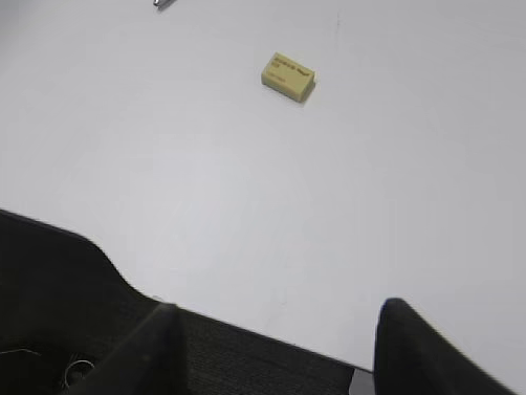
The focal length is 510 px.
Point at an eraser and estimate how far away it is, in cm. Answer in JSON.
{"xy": [283, 73], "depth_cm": 35.5}
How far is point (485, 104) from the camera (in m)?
0.366
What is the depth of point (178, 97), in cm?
35.9
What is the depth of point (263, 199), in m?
0.339
